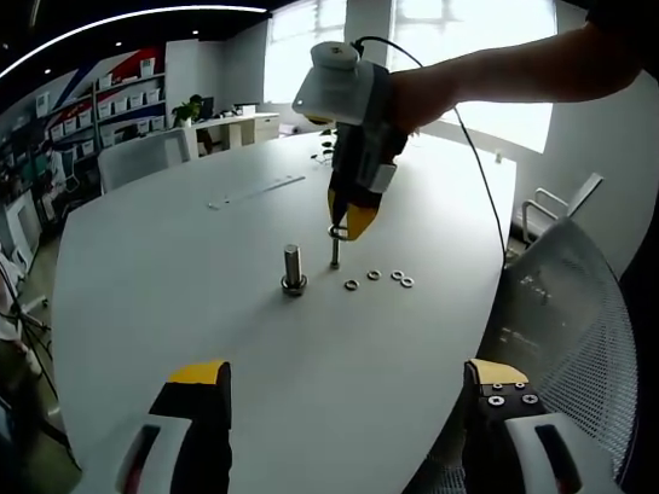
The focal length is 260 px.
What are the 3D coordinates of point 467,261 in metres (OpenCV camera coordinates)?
(0.248, 0.025, 0.414)

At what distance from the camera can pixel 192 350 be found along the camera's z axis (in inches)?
9.79

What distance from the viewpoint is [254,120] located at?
10.307 feet

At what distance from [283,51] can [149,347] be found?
14.910ft

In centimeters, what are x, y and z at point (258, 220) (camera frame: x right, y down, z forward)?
(-14.7, -5.5, 51.0)

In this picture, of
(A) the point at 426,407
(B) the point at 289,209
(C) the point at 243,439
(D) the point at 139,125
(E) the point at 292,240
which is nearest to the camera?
(C) the point at 243,439

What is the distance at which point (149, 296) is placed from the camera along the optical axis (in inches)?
12.30

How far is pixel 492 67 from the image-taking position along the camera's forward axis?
16.7 centimetres

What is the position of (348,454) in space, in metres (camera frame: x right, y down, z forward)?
(0.014, 0.180, 0.167)

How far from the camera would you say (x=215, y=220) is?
51.0cm

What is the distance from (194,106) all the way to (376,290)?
352.1 centimetres

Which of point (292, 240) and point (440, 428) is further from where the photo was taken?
point (292, 240)

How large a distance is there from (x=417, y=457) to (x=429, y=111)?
323 mm

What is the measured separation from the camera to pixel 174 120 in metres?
2.675

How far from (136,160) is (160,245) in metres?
0.761

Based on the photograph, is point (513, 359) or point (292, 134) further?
point (292, 134)

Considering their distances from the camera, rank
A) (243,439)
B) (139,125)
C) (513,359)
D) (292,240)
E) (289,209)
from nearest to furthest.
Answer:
1. (243,439)
2. (513,359)
3. (292,240)
4. (289,209)
5. (139,125)

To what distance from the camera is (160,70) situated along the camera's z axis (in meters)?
3.316

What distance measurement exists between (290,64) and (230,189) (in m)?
3.828

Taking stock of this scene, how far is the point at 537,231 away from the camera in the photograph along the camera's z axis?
3.865ft

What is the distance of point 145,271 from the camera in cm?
36.0

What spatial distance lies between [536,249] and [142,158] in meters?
1.350

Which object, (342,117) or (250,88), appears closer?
(342,117)
